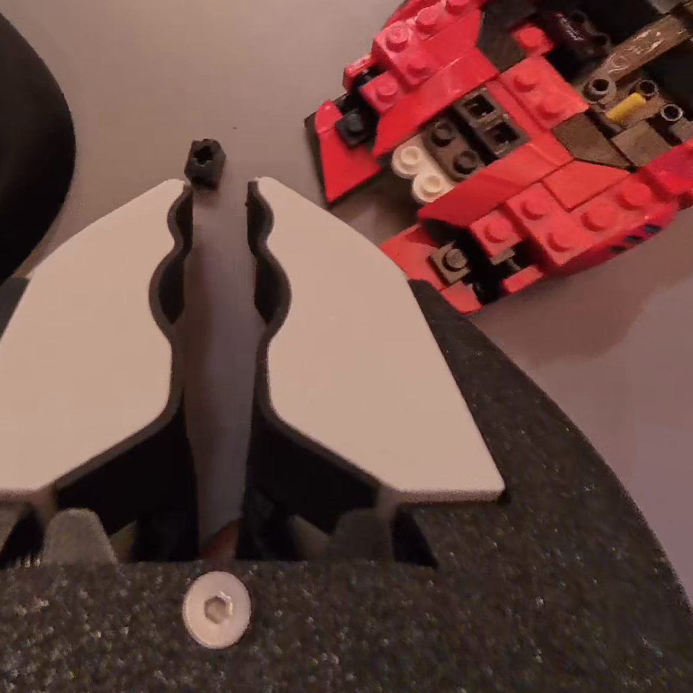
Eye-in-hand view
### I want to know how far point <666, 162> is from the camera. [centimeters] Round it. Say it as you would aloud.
Twelve centimetres.

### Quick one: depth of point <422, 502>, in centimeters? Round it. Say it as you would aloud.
Seven centimetres.

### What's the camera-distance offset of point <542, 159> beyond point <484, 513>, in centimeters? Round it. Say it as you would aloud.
Five centimetres.

